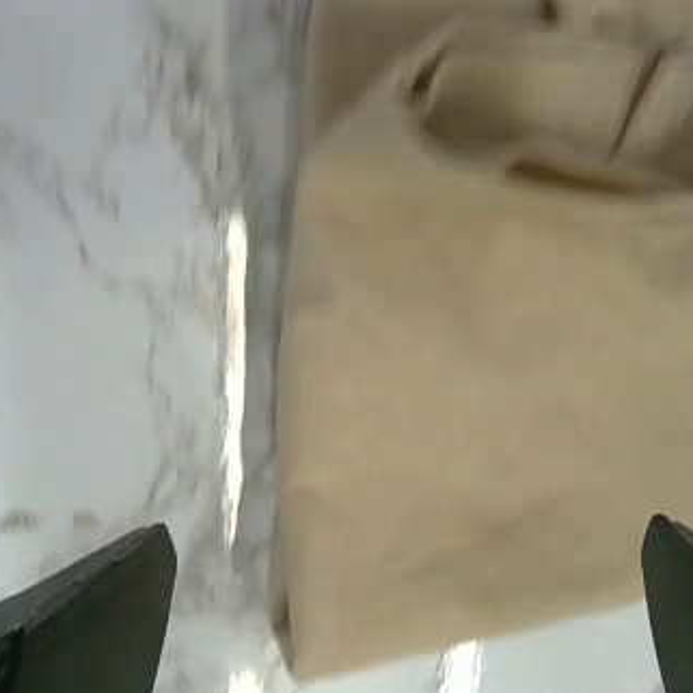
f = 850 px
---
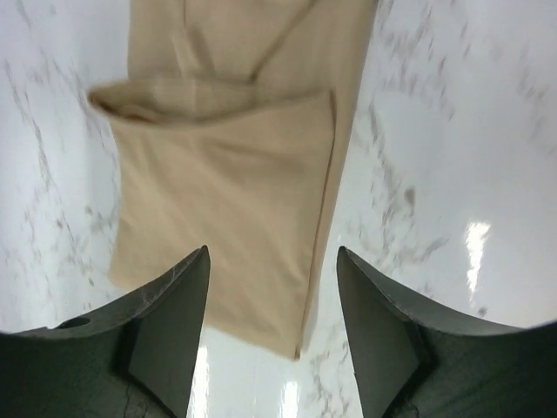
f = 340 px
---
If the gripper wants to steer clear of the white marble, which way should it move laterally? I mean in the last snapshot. left
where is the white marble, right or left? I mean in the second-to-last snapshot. left
